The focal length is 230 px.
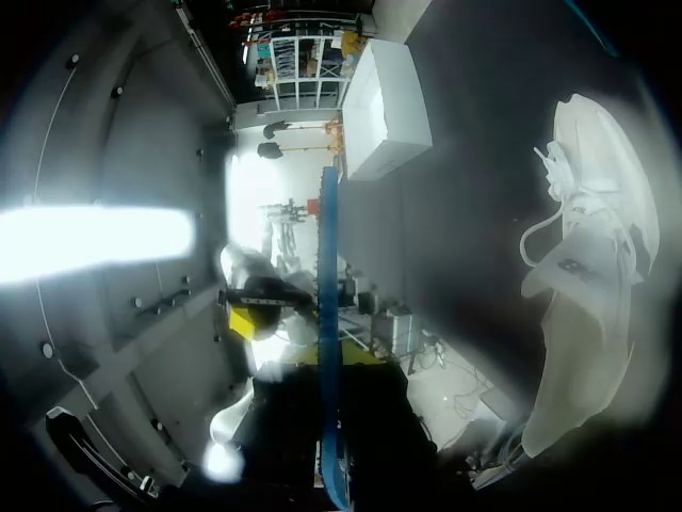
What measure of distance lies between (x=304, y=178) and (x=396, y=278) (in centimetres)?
423.8

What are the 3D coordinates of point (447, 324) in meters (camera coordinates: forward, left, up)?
(0.391, -0.224, -0.131)

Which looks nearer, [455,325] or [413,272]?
[455,325]

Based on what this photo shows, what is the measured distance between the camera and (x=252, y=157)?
4.370 metres

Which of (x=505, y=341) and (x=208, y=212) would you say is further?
(x=208, y=212)

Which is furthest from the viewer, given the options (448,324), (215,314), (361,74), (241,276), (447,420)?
(215,314)

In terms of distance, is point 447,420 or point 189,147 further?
point 189,147

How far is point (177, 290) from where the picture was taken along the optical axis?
3.152 metres

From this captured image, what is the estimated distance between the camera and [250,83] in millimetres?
3835

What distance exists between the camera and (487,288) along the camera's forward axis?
27.7 centimetres

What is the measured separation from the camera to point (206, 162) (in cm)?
416.5

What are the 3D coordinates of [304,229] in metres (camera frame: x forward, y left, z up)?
(4.298, 0.570, 0.553)

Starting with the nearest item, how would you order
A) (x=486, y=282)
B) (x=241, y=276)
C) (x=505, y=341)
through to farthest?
(x=505, y=341), (x=486, y=282), (x=241, y=276)

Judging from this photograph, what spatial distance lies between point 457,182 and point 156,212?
3765mm

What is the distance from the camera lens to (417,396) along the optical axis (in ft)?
6.584

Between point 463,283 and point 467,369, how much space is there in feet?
4.469

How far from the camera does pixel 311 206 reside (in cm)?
393.6

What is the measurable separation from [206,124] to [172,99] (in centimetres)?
165.1

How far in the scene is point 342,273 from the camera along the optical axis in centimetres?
434.1

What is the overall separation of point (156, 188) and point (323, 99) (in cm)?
397.0

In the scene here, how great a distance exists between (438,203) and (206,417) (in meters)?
4.632

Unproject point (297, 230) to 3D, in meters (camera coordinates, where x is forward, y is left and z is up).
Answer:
(4.294, 0.694, 0.533)

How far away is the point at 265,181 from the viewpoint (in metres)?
4.419
